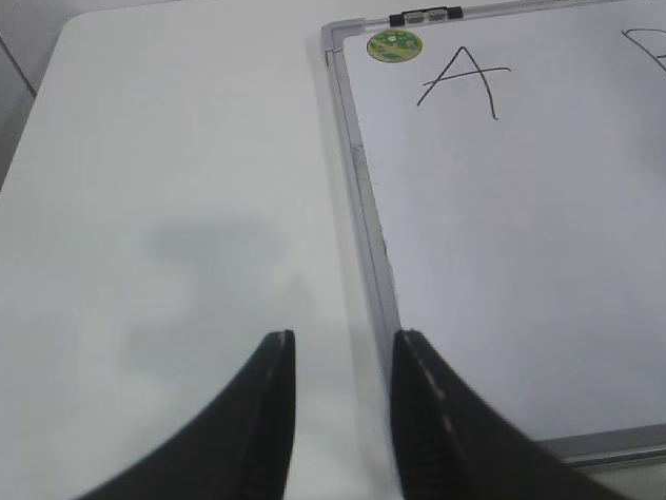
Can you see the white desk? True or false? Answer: True
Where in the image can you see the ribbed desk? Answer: Not in view
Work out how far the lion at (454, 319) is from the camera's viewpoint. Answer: Not in this picture
